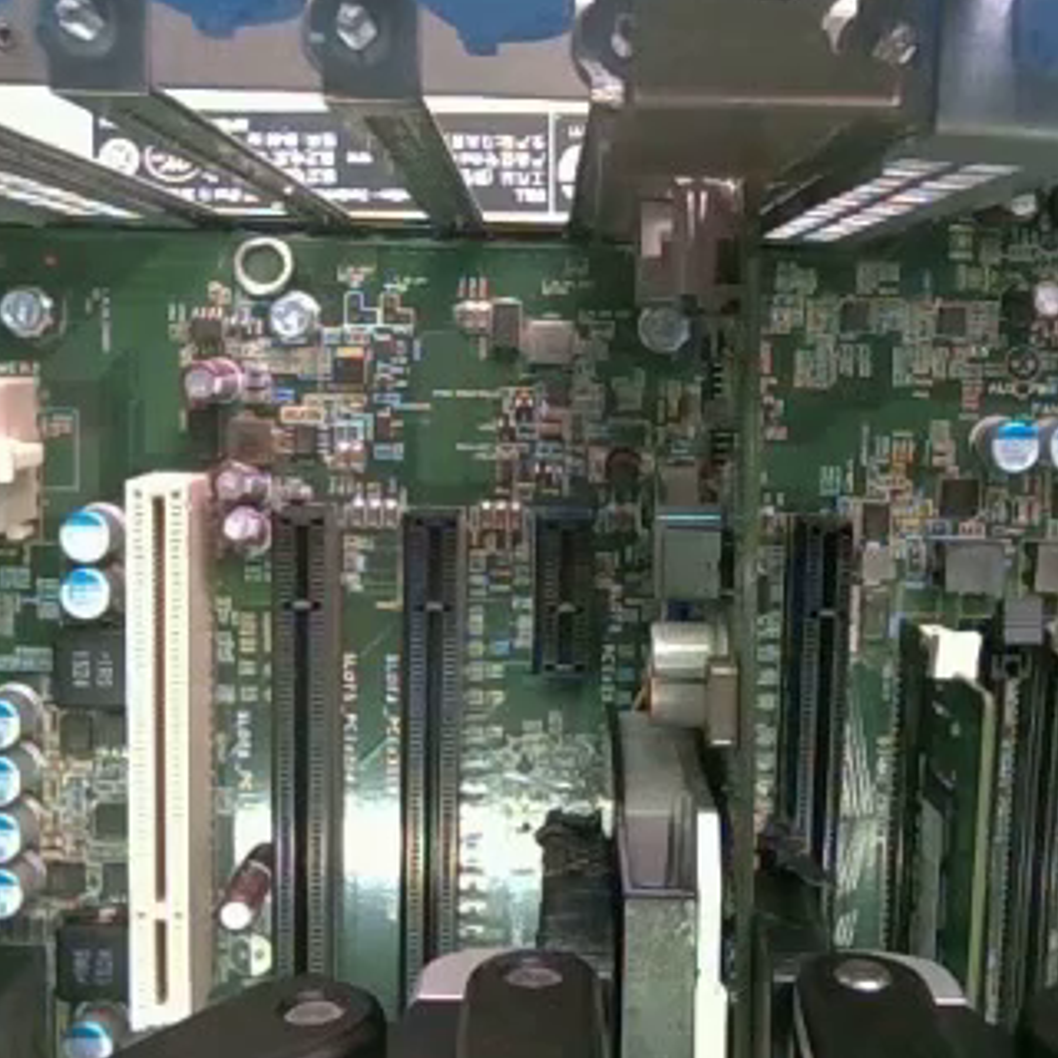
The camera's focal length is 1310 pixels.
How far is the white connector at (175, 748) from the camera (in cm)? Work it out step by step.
Real span ≈ 1.3 cm
Edge pixels: (128, 749), (214, 748)
Span in the image = sqrt((214 - 128)^2 + (749 - 748)^2) = 86 px
Depth = focal length * real span / span in the image = 1310 * 1.3 / 86 = 19.8 cm
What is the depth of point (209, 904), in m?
0.208
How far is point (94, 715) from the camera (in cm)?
20.8
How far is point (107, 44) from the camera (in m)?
0.097
